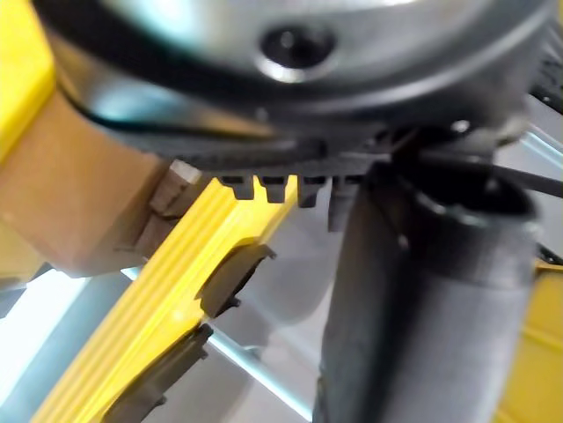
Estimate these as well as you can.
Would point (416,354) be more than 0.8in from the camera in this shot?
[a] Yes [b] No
a
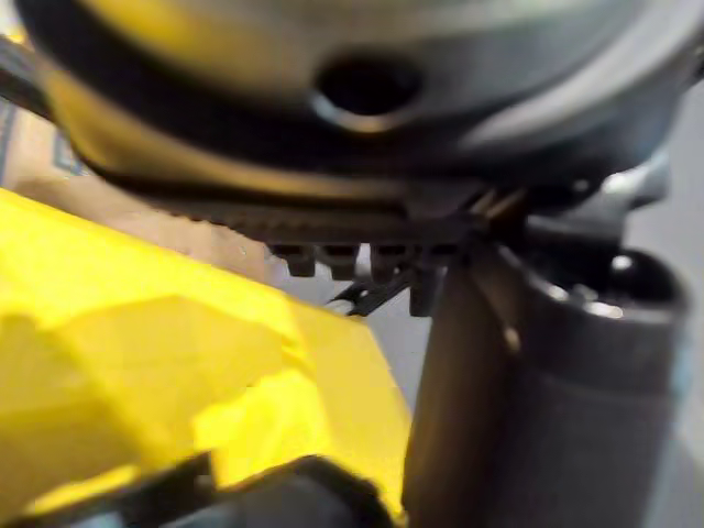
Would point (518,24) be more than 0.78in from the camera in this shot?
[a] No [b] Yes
b
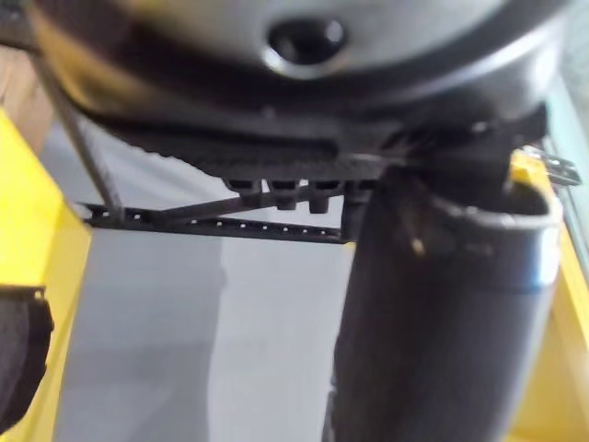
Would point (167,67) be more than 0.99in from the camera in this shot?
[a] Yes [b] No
a
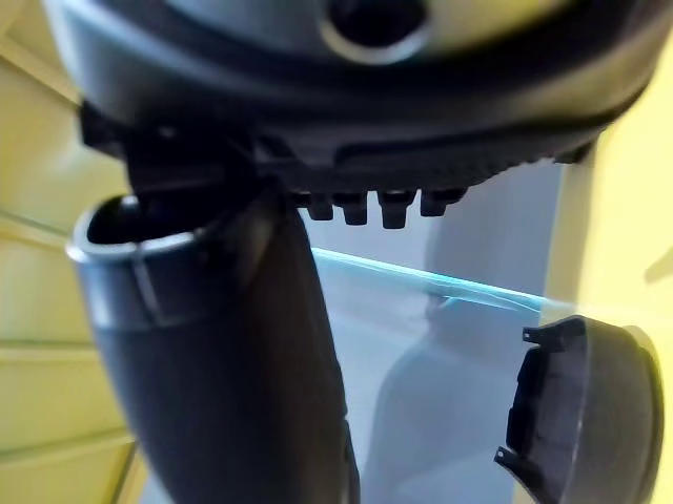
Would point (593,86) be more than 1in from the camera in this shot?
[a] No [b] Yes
b
